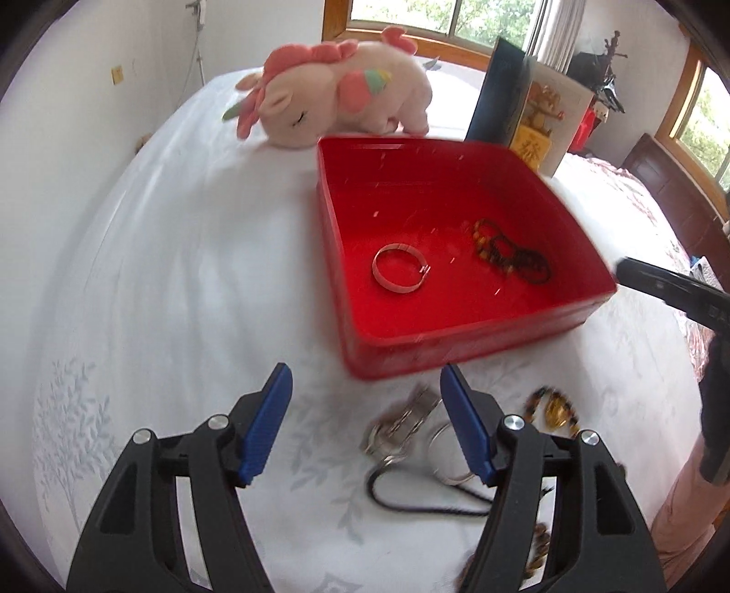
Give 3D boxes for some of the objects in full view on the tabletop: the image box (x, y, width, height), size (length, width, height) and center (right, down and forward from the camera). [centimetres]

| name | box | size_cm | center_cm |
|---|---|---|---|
| red plastic tray | [318, 137, 298, 242] | [26.4, 24.1, 6.7] | [9.5, -6.7, 24.5] |

